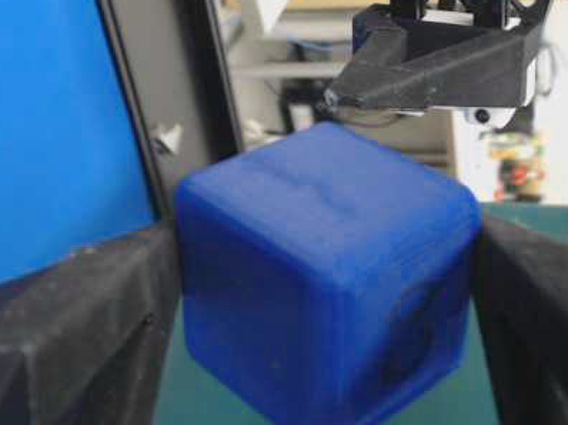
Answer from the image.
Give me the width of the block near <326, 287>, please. ~2.1 in.
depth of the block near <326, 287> ~5.1 in.
